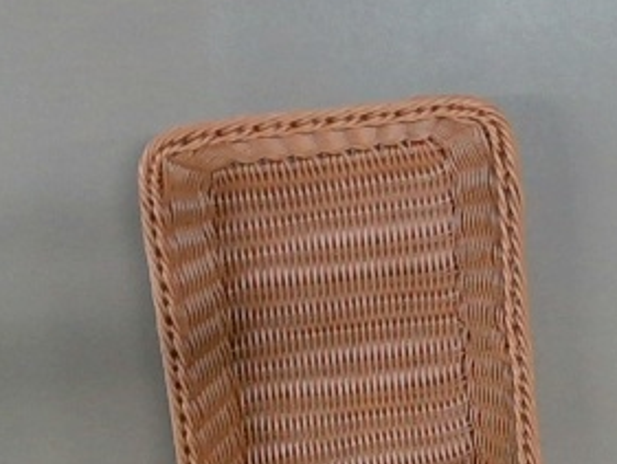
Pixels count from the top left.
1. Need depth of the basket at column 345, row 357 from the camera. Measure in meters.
From the viewpoint of this photo, the basket at column 345, row 357 is 0.626 m away.
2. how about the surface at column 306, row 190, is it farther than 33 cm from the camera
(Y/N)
Y
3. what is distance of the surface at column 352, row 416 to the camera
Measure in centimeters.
In this image, the depth of the surface at column 352, row 416 is roughly 63.4 cm.
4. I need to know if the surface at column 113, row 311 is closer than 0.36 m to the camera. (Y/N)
N
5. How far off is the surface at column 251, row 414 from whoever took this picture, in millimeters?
In this image, the depth of the surface at column 251, row 414 is roughly 638 mm.
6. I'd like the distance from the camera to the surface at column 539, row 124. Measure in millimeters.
Seen from the camera, the surface at column 539, row 124 lies at a depth of 590 mm.
